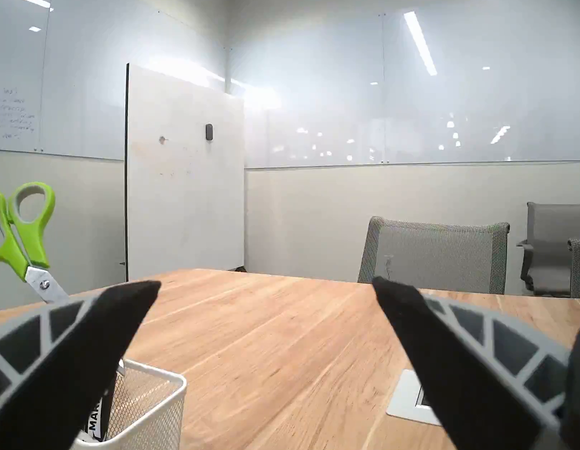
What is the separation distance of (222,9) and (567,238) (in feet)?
11.057

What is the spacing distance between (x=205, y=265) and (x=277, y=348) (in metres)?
2.242

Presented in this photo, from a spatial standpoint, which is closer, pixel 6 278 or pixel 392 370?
pixel 392 370

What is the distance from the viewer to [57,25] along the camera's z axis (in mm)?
1752

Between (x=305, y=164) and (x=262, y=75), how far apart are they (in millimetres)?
938

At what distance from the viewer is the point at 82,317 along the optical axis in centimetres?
7.7

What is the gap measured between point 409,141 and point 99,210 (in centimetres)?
223.4

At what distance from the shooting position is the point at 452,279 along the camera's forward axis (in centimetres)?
105.4

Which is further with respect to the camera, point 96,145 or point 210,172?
point 210,172

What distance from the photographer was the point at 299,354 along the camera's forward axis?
55.8 centimetres

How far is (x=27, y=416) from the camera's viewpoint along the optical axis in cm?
5.7

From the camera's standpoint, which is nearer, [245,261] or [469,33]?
[469,33]

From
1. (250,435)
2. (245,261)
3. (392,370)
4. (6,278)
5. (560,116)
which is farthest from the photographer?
(245,261)

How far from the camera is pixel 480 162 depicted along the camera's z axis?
7.703ft

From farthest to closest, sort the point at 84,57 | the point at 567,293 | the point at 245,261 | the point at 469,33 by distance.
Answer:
the point at 245,261
the point at 469,33
the point at 84,57
the point at 567,293

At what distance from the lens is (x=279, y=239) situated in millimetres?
3118

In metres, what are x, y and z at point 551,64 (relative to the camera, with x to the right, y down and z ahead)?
(1.766, -1.036, 2.073)

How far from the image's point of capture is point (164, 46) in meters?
2.513

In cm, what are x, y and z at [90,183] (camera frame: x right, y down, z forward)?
(-126.4, -25.5, 207.1)

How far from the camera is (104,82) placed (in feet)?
6.869

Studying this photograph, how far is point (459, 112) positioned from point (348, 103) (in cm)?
82.7

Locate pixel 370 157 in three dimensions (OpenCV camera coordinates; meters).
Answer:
(0.632, -0.518, 2.696)
